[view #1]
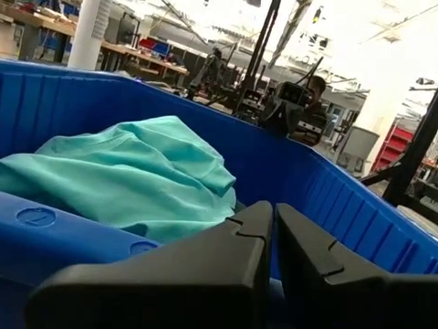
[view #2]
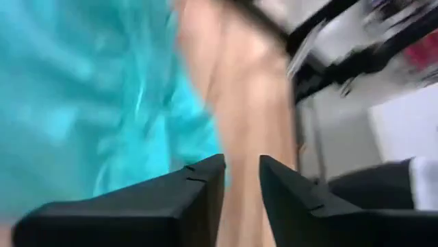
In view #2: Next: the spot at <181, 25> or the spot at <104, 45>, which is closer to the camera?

the spot at <104, 45>

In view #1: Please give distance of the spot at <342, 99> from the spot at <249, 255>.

4935 millimetres

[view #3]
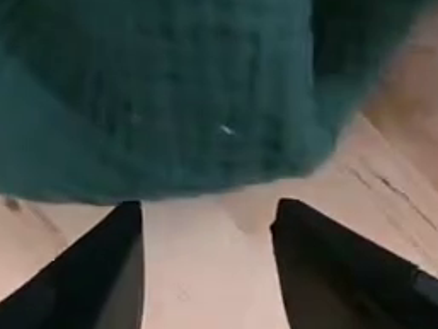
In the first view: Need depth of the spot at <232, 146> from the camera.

421 millimetres

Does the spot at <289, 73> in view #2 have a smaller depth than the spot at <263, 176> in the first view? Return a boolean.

false

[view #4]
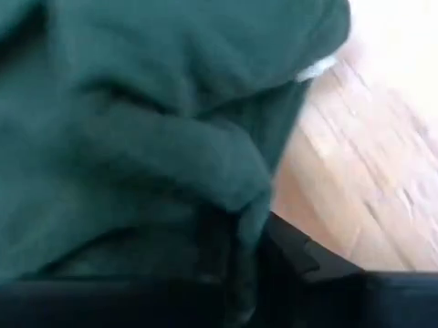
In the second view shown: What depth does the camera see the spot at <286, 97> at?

553 millimetres

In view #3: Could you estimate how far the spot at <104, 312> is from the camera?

62 millimetres

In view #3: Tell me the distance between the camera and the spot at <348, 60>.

129 millimetres

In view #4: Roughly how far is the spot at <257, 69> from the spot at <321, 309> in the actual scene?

73 millimetres

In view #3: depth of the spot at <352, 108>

135 millimetres

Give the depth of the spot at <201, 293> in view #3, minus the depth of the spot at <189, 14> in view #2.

-283 millimetres

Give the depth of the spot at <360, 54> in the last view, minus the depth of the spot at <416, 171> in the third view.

-47 millimetres

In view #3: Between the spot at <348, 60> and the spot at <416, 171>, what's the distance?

35 millimetres

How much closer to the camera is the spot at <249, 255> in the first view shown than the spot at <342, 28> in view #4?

30 millimetres

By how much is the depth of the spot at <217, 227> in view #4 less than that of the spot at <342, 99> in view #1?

4403 millimetres

